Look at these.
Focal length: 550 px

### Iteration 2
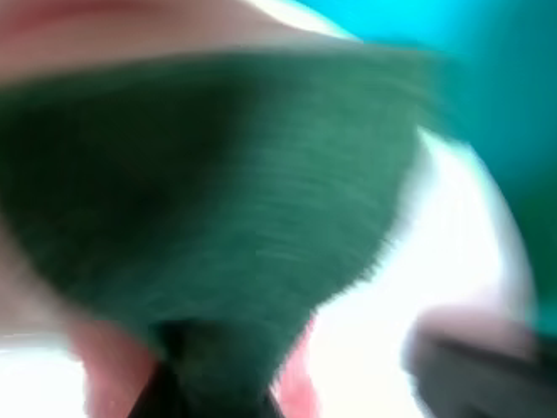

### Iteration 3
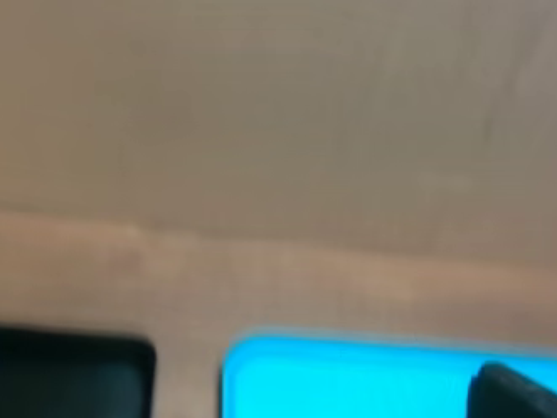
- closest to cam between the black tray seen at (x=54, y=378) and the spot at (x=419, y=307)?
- The black tray seen at (x=54, y=378)
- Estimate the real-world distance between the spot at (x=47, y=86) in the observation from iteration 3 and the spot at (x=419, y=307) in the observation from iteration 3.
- 49.9 centimetres
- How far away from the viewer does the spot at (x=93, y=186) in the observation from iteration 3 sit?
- 66.2 centimetres
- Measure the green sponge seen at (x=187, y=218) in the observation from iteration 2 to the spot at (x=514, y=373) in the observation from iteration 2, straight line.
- 6.9 centimetres
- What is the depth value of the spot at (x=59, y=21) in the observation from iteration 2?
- 7.4 centimetres
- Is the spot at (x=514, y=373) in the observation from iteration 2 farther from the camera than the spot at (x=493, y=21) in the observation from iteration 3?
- No
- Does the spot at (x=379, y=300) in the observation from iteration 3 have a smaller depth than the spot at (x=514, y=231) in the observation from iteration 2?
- No
